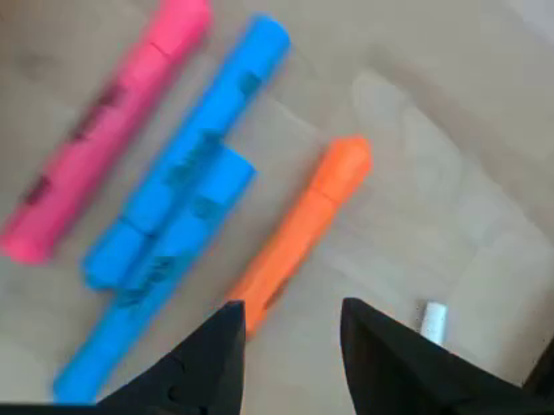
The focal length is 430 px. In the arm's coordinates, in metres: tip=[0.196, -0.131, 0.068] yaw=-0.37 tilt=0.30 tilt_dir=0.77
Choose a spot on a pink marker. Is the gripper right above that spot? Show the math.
Pink marker: at (103, 123)
Spot straight below the gripper: (251, 274)
Error right in the picture ≈ -0.056 m
Error up in the picture ≈ 0.060 m
Picture right, in the arm's axes = (cos(yaw), sin(yaw)) = (cos(-0.37), sin(-0.37)) = (0.932, -0.362)
Picture up, in the arm's axes = (-sin(yaw), cos(yaw)) = (0.362, 0.932)
Move = error right * picture right + error up * picture up = -0.056 * (0.932, -0.362) + 0.060 * (0.362, 0.932) = (-0.030, 0.076) m
Target = tip + move = (0.196, -0.131) + (-0.030, 0.076) = (0.166, -0.055) m
Length of the move = sqrt((-0.030)^2 + 0.076^2) = 0.082 m
Lined up (within 0.02 m)? 0.082 >= 0.02, so no
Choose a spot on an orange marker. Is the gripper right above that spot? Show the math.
Orange marker: at (302, 228)
Spot straight below the gripper: (251, 274)
Error right in the picture ≈ 0.022 m
Error up in the picture ≈ 0.019 m
Picture right, in the arm's axes = (cos(yaw), sin(yaw)) = (cos(-0.37), sin(-0.37)) = (0.932, -0.362)
Picture up, in the arm's axes = (-sin(yaw), cos(yaw)) = (0.362, 0.932)
Move = error right * picture right + error up * picture up = 0.022 * (0.932, -0.362) + 0.019 * (0.362, 0.932) = (0.027, 0.010) m
Target = tip + move = (0.196, -0.131) + (0.027, 0.010) = (0.223, -0.121) m
Length of the move = sqrt(0.027^2 + 0.010^2) = 0.029 m
Lined up (within 0.02 m)? 0.029 >= 0.02, so no
